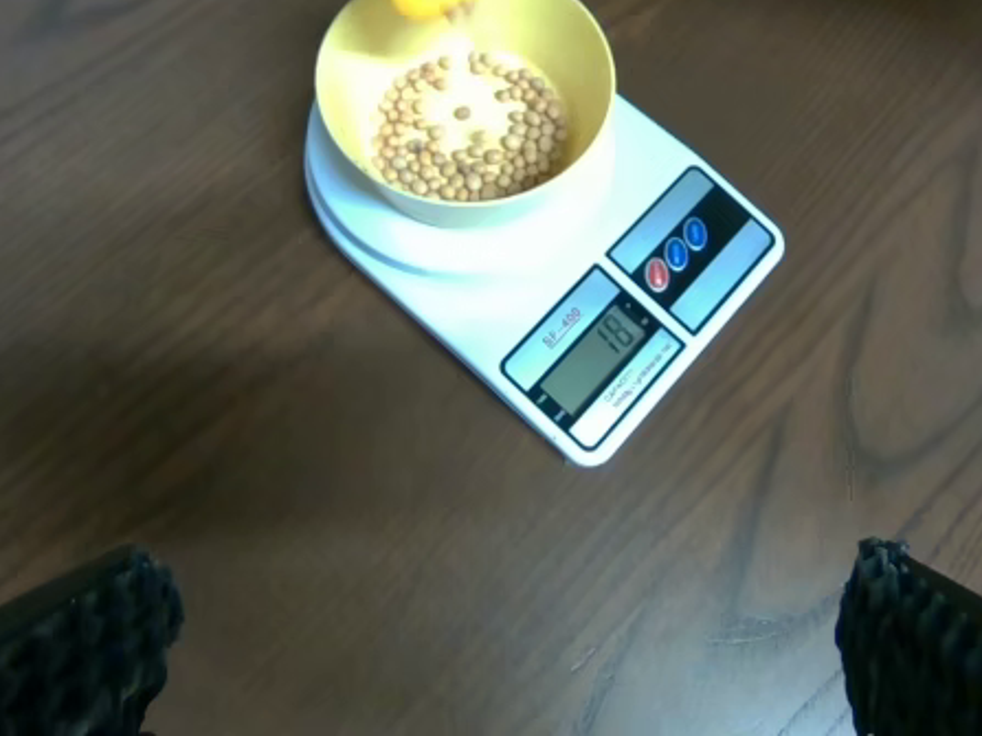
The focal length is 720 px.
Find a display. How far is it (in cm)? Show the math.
Pixel: (609, 341)
Edge pixels: (556, 400), (630, 318)
Size in the image = √((630 - 556)² + (400 - 318)²) = 110 px
Actual size ≈ 5.0 cm
Depth = focal length × actual size / size in the image = 720 × 5.0 / 110 = 32.7 cm
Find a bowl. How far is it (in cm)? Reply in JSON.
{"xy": [532, 20], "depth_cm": 31.3}
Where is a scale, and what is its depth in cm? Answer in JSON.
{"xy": [581, 297], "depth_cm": 32.0}
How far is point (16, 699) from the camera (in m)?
0.065
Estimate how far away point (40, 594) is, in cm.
7.4
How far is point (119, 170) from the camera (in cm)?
35.6
